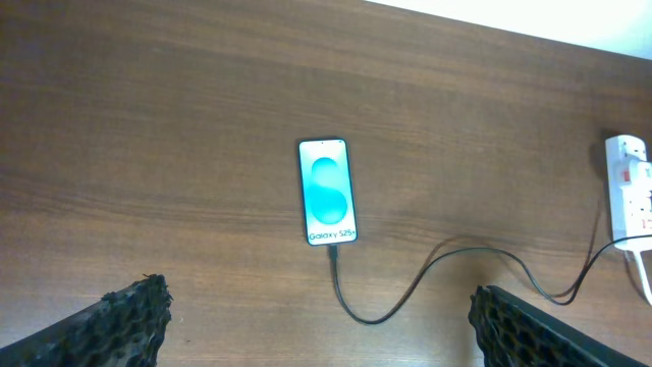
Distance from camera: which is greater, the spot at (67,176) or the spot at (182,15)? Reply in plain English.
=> Of the spot at (67,176) and the spot at (182,15), the one farther from the camera is the spot at (182,15).
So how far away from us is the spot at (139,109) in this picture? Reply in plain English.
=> As far as I can tell, the spot at (139,109) is 48.0 cm from the camera.
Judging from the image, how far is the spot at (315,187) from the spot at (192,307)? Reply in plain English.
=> The distance of the spot at (315,187) from the spot at (192,307) is about 23.7 cm.
